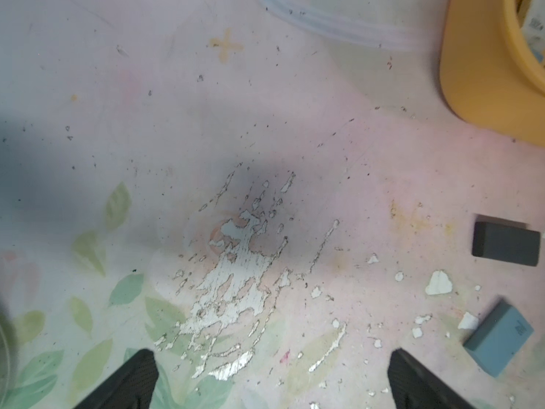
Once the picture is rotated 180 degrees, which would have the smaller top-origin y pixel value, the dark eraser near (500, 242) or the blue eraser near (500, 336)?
The blue eraser.
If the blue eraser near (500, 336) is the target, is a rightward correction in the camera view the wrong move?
No.
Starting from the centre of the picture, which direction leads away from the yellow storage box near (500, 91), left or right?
Left.
